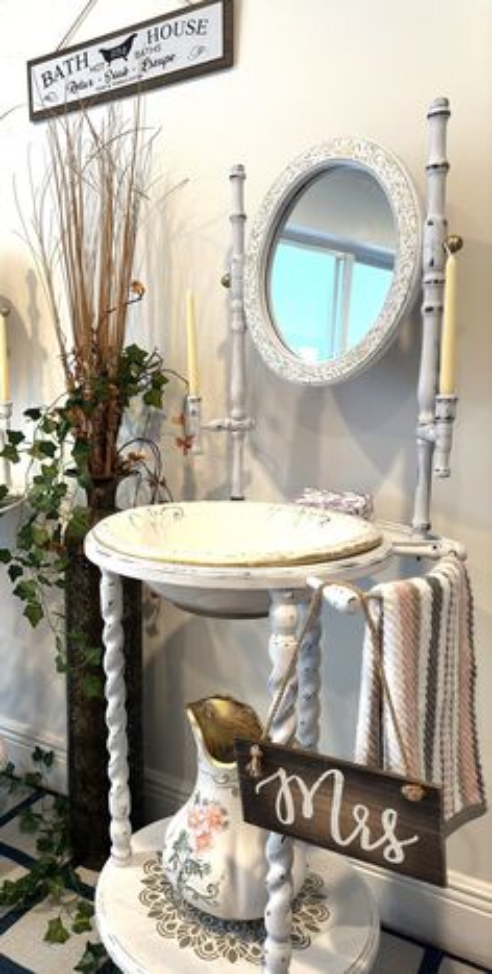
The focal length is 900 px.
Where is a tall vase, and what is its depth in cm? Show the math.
Pixel: (94, 701)
Edges: (99, 868), (103, 493)
Span in the image = √((103 - 99)² + (868 - 493)²) = 375 px
Physical span ≈ 68.3 cm
Depth = focal length · physical span / span in the image = 900 · 68.3 / 375 = 163.9 cm
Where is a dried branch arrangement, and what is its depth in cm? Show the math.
Pixel: (92, 270)
Edges: (88, 115), (105, 478)
Span in the image = √((105 - 88)² + (478 - 115)²) = 363 px
Physical span ≈ 65.2 cm
Depth = focal length · physical span / span in the image = 900 · 65.2 / 363 = 161.7 cm
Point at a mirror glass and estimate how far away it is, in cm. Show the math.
Pixel: (332, 261)
Edges: (301, 380), (363, 140)
Span in the image = √((363 - 301)² + (380 - 140)²) = 248 px
Physical span ≈ 38.2 cm
Depth = focal length · physical span / span in the image = 900 · 38.2 / 248 = 138.6 cm
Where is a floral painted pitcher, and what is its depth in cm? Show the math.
Pixel: (219, 824)
Edges: (213, 697), (224, 918)
Span in the image = √((224 - 213)² + (918 - 697)²) = 221 px
Physical span ≈ 31.4 cm
Depth = focal length · physical span / span in the image = 900 · 31.4 / 221 = 127.9 cm
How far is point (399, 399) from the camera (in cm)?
143.5
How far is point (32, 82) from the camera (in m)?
1.758
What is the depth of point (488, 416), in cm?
136.4
